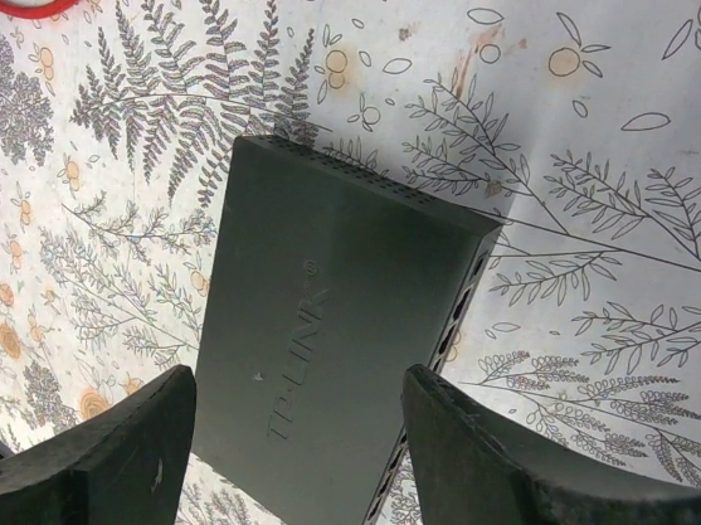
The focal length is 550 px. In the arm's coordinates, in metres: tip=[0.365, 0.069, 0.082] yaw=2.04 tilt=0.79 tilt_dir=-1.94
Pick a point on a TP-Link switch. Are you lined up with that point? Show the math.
TP-Link switch: pixel (316, 327)
Going straight down, the gripper lands at: (384, 320)
Error right in the picture ~ -0.028 m
Error up in the picture ~ -0.008 m
Picture right, in the arm's axes = (cos(yaw), sin(yaw)) = (cos(2.04), sin(2.04)) = (-0.452, 0.892)
Picture up, in the arm's axes = (-sin(yaw), cos(yaw)) = (-0.892, -0.452)
Move = error right * picture right + error up * picture up = -0.028 * (-0.452, 0.892) + (-0.008) * (-0.892, -0.452) = (0.020, -0.021) m
Goal = tip + move = (0.365, 0.069) + (0.020, -0.021) = (0.385, 0.048) m
Length of the move = sqrt(0.020**2 + (-0.021)**2) = 0.029 m
Lined up (within 0.02 m)? 0.029 >= 0.02, so no
